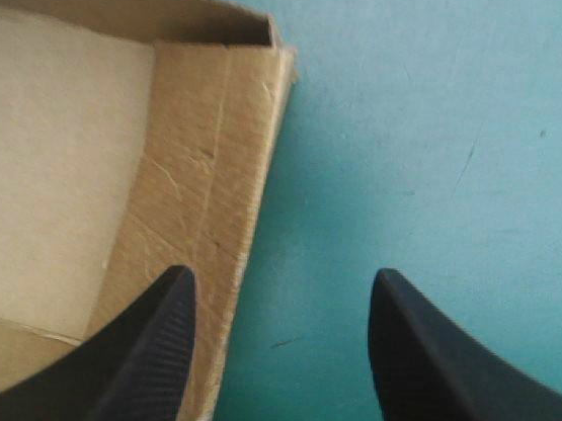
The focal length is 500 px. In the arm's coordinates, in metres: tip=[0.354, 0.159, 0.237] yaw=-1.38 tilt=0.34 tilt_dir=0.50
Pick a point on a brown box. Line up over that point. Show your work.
Brown box: at (56, 155)
Spot straight below the gripper: (307, 220)
Error right in the image ≈ -0.137 m
Error up in the image ≈ 0.033 m
Image right, in the arm's axes = (cos(yaw), sin(yaw)) = (cos(-1.38), sin(-1.38)) = (0.190, -0.982)
Image up, in the arm's axes = (-sin(yaw), cos(yaw)) = (0.982, 0.190)
Move = error right * image right + error up * image up = -0.137 * (0.190, -0.982) + 0.033 * (0.982, 0.190) = (0.006, 0.141) m
Goal = tip + move = (0.354, 0.159) + (0.006, 0.141) = (0.360, 0.300) m
Distance to move = sqrt(0.006^2 + 0.141^2) = 0.141 m
Lined up before moving (within 0.02 m)? 0.141 >= 0.02, so no
